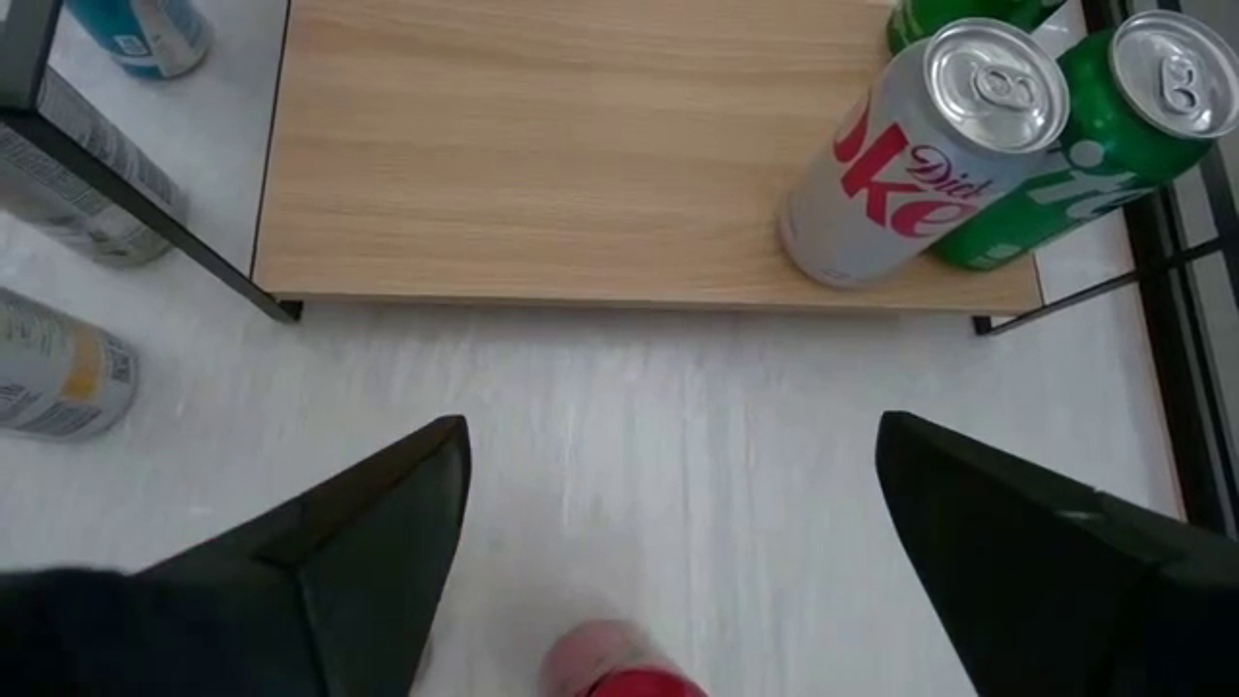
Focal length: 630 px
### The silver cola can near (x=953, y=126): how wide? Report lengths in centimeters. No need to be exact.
6 cm

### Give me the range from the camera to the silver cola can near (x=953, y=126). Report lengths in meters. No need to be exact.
0.21 m

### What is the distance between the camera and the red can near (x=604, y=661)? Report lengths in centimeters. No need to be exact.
22 cm

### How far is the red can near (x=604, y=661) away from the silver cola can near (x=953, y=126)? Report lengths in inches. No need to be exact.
9 in

